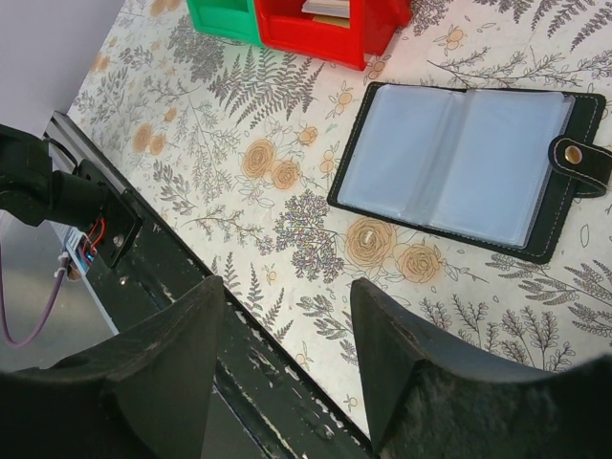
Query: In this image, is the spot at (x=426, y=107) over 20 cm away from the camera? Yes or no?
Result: Yes.
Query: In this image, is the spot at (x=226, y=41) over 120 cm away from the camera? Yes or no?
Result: No.
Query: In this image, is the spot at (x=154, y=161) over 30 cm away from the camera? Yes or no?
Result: Yes.
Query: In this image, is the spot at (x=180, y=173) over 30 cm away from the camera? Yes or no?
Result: Yes.
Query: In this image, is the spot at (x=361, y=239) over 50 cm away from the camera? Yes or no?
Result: No.
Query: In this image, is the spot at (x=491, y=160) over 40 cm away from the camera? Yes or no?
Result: No.
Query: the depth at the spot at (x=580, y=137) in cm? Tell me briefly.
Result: 24.3 cm or so.
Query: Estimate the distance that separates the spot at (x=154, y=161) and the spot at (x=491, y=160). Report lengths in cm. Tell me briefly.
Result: Straight line: 38.1 cm.
